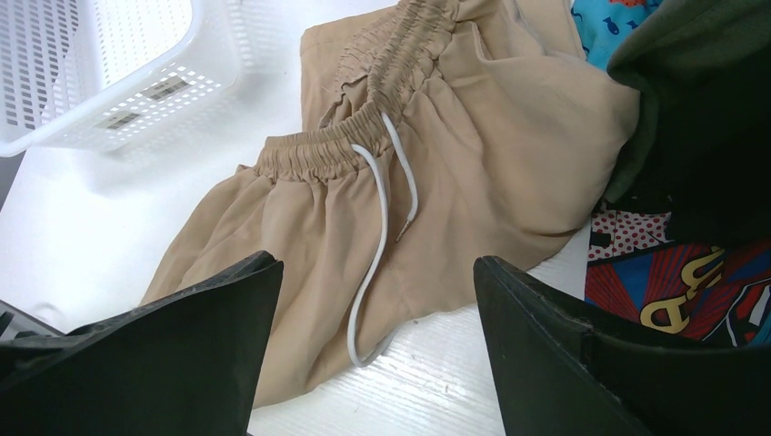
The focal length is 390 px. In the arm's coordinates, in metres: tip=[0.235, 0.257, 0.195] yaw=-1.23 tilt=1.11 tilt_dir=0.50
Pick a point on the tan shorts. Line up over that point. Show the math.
Tan shorts: at (455, 154)
Spot straight below the gripper: (442, 282)
Error right in the picture ≈ 0.014 m
Error up in the picture ≈ 0.096 m
Picture right, in the arm's axes = (cos(yaw), sin(yaw)) = (cos(-1.23), sin(-1.23)) = (0.334, -0.942)
Picture up, in the arm's axes = (-sin(yaw), cos(yaw)) = (0.942, 0.334)
Move = error right * picture right + error up * picture up = 0.014 * (0.334, -0.942) + 0.096 * (0.942, 0.334) = (0.095, 0.019) m
New position = tip + move = (0.235, 0.257) + (0.095, 0.019) = (0.330, 0.276) m
Length of the move = sqrt(0.095^2 + 0.019^2) = 0.097 m
Lined up before moving (within 0.02 m)? 0.097 >= 0.02, so no
